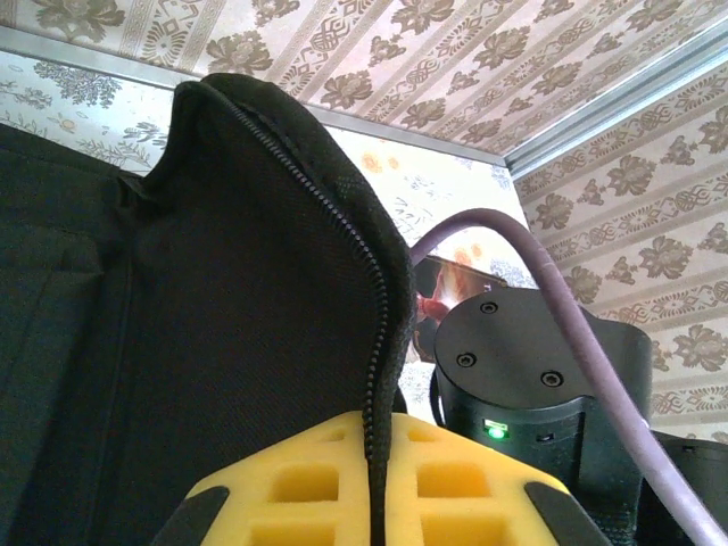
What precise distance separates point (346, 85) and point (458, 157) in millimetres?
243

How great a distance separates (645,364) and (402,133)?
55.3cm

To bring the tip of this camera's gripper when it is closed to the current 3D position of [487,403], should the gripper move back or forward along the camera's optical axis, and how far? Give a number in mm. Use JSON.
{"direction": "forward", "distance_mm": 38}

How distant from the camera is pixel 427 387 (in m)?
0.49

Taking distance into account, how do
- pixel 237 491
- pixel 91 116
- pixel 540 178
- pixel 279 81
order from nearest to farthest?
pixel 237 491
pixel 91 116
pixel 279 81
pixel 540 178

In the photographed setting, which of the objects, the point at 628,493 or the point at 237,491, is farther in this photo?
the point at 628,493

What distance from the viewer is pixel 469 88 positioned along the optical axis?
1.972ft

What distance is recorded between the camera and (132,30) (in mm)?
390

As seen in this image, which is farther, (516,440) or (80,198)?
(80,198)

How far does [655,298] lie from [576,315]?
695 mm

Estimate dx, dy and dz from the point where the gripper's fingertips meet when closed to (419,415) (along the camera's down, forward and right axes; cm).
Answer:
(11.5, 37.3, 5.2)

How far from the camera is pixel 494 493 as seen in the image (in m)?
0.06

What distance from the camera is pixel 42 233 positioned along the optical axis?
282mm

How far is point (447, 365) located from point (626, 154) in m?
0.72

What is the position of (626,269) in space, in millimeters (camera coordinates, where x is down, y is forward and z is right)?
(-8, 714, 419)

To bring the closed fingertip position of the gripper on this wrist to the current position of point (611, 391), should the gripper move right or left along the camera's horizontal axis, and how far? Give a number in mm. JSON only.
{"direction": "right", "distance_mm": 57}

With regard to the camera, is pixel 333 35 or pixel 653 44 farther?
pixel 653 44

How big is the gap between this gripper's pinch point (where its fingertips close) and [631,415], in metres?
0.06

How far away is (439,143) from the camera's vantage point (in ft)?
2.26

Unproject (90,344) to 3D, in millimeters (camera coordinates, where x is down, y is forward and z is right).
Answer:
(43, 266, -168)

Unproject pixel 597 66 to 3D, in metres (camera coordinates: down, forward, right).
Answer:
(-0.296, 0.626, 0.328)

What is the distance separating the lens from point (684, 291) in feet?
2.15

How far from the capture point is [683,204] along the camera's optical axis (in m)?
0.65

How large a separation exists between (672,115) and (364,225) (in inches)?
30.20

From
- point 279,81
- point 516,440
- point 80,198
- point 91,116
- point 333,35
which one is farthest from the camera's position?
point 279,81

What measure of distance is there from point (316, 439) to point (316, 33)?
459 millimetres

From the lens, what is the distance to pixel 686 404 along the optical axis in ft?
2.15
